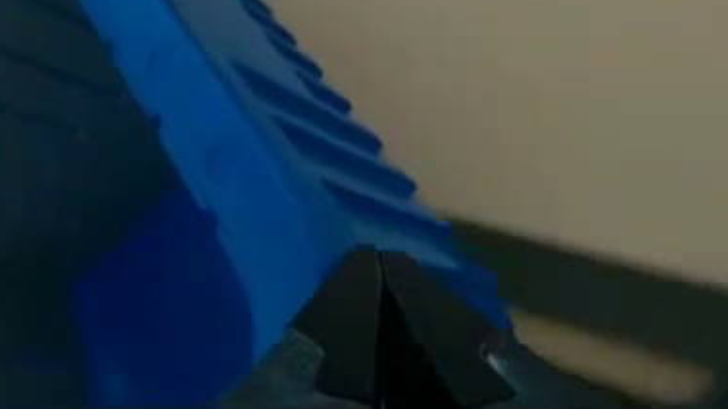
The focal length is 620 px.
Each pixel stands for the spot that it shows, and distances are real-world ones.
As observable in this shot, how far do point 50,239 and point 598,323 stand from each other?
11.15 inches

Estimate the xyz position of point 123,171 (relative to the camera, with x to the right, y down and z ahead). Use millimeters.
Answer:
(-127, -17, 321)

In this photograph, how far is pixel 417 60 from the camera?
0.35m

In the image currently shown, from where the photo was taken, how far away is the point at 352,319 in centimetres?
7.8

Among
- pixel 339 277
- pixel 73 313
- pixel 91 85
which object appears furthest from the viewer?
pixel 73 313

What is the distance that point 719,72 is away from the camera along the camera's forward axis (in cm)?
28.7

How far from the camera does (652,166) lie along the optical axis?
0.955 feet

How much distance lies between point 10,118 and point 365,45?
20.0 cm

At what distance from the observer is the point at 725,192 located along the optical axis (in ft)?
0.91

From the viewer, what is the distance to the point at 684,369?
10.80 inches

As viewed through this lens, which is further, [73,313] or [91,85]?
[73,313]

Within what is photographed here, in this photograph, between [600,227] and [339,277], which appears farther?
[600,227]

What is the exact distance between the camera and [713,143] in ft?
0.93

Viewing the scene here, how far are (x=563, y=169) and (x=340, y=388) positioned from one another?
265 millimetres

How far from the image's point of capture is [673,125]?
290 mm

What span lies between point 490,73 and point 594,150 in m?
0.07

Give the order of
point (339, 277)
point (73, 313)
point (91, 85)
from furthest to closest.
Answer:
point (73, 313), point (91, 85), point (339, 277)

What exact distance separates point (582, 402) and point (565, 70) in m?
0.28

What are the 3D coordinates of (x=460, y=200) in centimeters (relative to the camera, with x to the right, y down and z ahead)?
(4.8, -0.2, 32.6)

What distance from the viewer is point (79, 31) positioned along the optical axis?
9.99 inches

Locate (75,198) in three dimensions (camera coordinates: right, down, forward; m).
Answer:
(-0.153, -0.003, 0.321)

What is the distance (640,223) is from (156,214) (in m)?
0.25

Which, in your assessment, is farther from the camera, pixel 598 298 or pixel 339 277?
pixel 598 298
